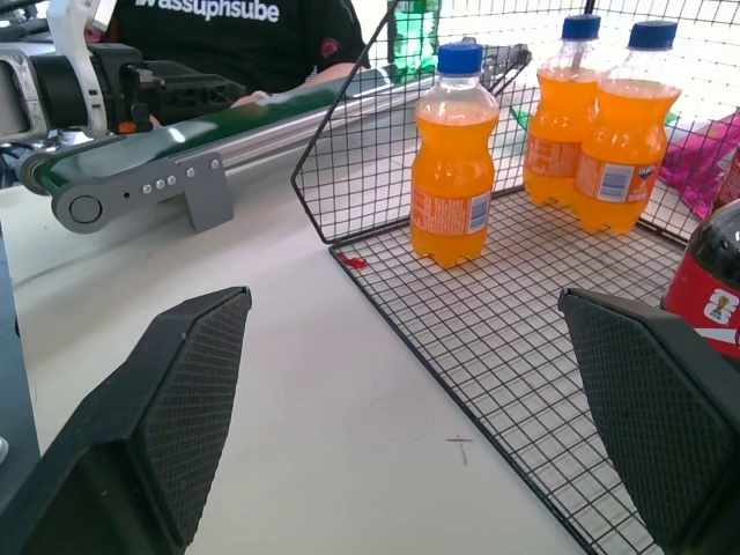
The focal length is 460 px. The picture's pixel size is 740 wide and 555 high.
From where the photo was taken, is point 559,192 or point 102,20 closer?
point 102,20

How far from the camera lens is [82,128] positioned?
1.120 ft

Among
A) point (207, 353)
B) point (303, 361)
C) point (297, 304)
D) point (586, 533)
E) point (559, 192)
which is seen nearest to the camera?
point (207, 353)

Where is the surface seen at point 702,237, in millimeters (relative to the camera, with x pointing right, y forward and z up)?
(151, 202, 17)

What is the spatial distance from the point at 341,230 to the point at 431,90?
15.2 cm

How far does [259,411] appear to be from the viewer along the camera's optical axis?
0.867ft

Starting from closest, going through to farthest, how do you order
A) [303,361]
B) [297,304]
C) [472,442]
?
[472,442] → [303,361] → [297,304]

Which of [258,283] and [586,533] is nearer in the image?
[586,533]

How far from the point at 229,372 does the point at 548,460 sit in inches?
8.01

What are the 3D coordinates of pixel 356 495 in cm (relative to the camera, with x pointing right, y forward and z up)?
(-0.5, 22.2, -10.8)

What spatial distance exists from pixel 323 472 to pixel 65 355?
204mm

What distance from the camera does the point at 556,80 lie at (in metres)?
0.375

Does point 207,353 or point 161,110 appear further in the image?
point 161,110

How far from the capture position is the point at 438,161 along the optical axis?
0.318 meters

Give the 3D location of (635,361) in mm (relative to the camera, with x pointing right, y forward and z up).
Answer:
(44, 74, -14)

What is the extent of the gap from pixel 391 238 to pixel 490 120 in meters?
0.139

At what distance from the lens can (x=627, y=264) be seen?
0.359 meters

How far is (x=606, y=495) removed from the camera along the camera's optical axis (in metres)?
0.218

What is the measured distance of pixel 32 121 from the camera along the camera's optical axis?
312 mm

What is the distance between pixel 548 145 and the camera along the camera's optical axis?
15.75 inches

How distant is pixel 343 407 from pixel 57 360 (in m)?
0.202

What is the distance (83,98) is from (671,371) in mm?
389

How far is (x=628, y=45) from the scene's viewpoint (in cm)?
32.3
